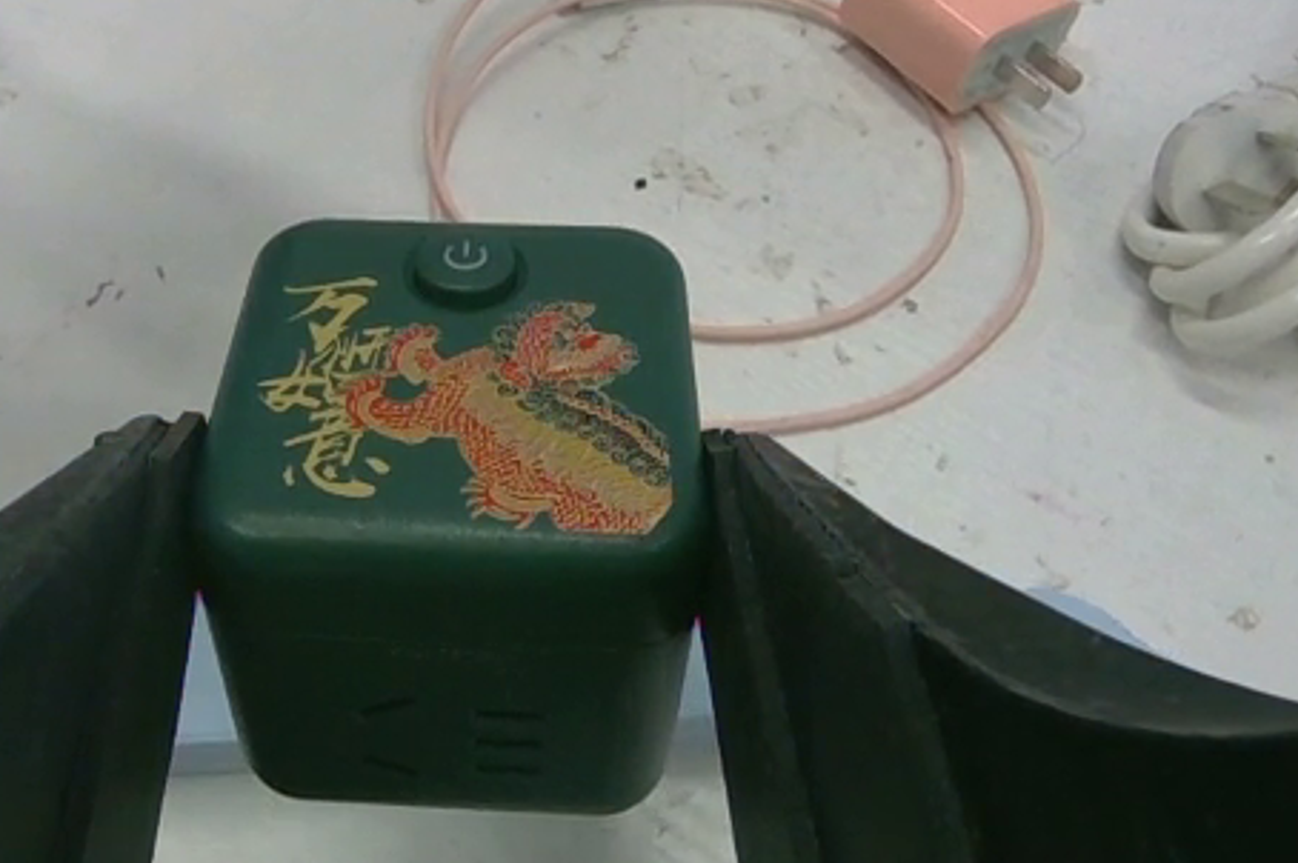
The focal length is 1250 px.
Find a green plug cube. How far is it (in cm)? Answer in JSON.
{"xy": [453, 450], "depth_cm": 13.2}
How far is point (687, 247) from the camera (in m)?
0.31
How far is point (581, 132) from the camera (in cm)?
33.4
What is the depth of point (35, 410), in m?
0.30
